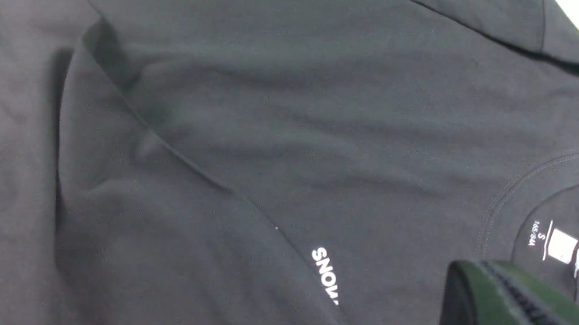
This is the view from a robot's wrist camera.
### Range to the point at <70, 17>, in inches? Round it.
~13 in

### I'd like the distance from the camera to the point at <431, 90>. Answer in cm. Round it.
~38 cm

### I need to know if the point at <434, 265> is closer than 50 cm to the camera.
Yes

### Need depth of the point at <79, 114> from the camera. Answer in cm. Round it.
~32 cm

